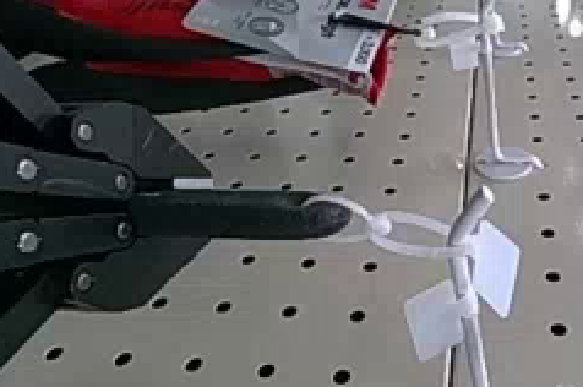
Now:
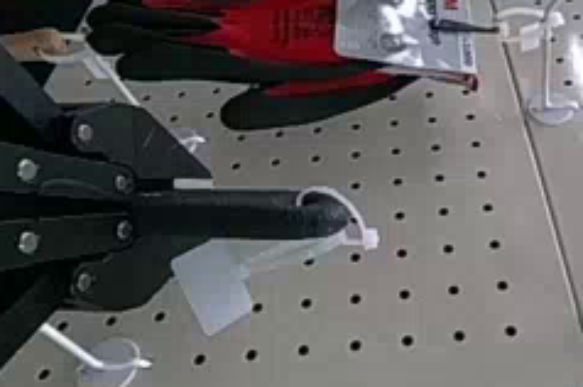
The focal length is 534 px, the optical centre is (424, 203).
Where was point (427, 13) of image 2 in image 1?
[334, 8]
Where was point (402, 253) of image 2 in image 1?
[226, 308]
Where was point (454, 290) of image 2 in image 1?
[270, 372]
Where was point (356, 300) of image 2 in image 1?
[128, 362]
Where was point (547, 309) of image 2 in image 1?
out of view
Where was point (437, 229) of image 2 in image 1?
[288, 283]
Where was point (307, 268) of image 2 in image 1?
hidden
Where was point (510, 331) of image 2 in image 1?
out of view
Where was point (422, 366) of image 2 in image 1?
out of view
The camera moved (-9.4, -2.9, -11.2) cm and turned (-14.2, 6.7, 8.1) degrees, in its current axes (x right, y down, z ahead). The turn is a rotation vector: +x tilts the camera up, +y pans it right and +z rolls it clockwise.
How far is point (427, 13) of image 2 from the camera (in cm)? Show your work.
Match in image 1: (334, 8)
Lens distortion: small
Corrected for the turn = (334, 8) rotated by (14.2, -6.7, -8.1) degrees = (209, -147)
Disparity in x = 209 - 427 = -218 px
Pixels from centre = 209 - 424 = -215 px
Depth = (focal length × move right - pixels from centre × move ahead) / disparity = (534 × (-9.4) - (-215) × (-11.2)) / (-218) = (-5019.6 - 2408) / (-218) = -7427.6 / (-218) = 34.1 cm
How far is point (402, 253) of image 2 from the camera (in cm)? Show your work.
Match in image 1: (226, 308)
Lens distortion: small
Corrected for the turn = (226, 308) rotated by (14.2, -6.7, -8.1) degrees = (165, 208)
Disparity in x = 165 - 402 = -237 px
Pixels from centre = 165 - 424 = -259 px
Depth = (focal length × move right - pixels from centre × move ahead) / disparity = (534 × (-9.4) - (-259) × (-11.2)) / (-237) = (-5019.6 - 2900.8) / (-237) = -7920.4 / (-237) = 33.4 cm
